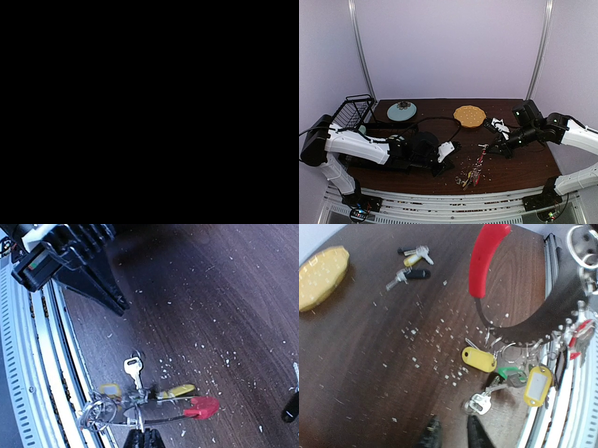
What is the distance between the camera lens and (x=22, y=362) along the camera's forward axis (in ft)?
1.120

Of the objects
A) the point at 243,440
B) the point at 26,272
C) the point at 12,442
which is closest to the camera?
the point at 26,272

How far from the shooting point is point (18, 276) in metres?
0.161

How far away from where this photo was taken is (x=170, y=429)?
27.5cm

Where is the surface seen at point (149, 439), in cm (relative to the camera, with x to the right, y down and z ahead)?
(0.0, 4.2, 8.3)

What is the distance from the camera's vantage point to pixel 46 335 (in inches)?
13.87

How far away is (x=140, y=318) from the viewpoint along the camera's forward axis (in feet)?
1.087

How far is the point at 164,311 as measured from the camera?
1.076 ft

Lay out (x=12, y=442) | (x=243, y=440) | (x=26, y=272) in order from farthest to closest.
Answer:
(x=12, y=442) > (x=243, y=440) > (x=26, y=272)

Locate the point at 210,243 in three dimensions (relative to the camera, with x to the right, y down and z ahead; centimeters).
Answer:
(10.6, -15.7, 35.3)

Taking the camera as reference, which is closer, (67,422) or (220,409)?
(220,409)

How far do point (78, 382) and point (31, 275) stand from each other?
19.5cm

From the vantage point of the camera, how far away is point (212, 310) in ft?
1.034

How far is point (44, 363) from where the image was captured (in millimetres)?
337

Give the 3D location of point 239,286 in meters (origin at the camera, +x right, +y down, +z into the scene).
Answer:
(0.140, -0.074, 0.319)

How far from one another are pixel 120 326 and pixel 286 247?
1.058 feet

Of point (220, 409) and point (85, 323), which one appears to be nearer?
point (220, 409)

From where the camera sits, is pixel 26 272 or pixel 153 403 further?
pixel 153 403

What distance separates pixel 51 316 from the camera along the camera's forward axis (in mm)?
363

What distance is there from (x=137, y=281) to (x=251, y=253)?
201mm

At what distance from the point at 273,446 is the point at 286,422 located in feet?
0.120

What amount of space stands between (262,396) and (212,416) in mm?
73

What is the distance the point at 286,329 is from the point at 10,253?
59.8cm
